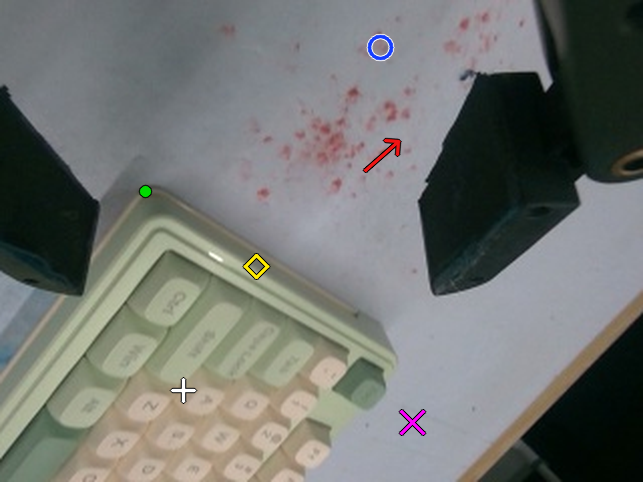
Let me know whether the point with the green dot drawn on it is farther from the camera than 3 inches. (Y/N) Y.
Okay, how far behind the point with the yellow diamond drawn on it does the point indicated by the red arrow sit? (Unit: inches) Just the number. 1.1
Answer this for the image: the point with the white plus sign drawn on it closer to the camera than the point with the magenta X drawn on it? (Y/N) Y.
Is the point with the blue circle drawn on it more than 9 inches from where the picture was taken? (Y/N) N.
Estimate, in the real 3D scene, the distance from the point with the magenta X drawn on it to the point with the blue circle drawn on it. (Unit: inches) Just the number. 9.8
